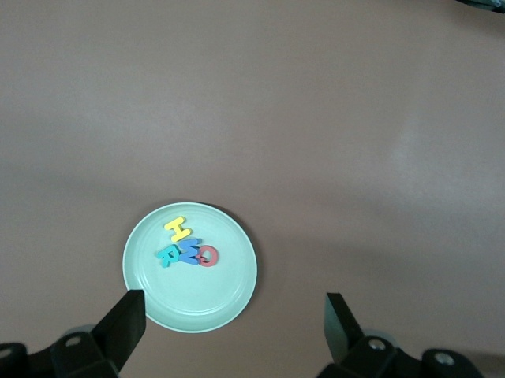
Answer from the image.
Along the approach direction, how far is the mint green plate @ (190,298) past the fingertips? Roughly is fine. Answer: 30 cm
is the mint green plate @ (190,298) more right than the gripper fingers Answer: no
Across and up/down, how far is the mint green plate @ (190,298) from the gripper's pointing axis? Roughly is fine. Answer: 9 cm left and 13 cm down
